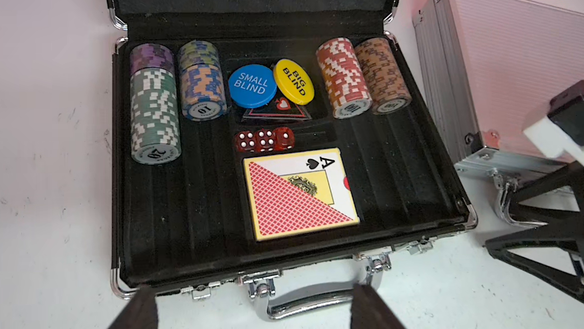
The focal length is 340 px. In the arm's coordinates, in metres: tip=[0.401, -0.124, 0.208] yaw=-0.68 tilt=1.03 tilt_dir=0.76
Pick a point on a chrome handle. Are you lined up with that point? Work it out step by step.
Chrome handle: pixel (313, 297)
Going straight down, the gripper lands at: (197, 327)
Offset right in the image ≈ 0.091 m
Offset up in the image ≈ 0.020 m
Image right, in the arm's axes = (cos(yaw), sin(yaw)) = (cos(-0.68), sin(-0.68)) = (0.778, -0.629)
Image up, in the arm's axes = (-sin(yaw), cos(yaw)) = (0.629, 0.778)
Move = offset right × image right + offset up × image up = 0.091 × (0.778, -0.629) + 0.020 × (0.629, 0.778) = (0.083, -0.042) m
Goal = tip + move = (0.401, -0.124) + (0.083, -0.042) = (0.484, -0.166) m
Length of the move = √(0.083² + (-0.042)²) = 0.093 m
Lined up (within 0.02 m)? 0.093 ≥ 0.02, so no
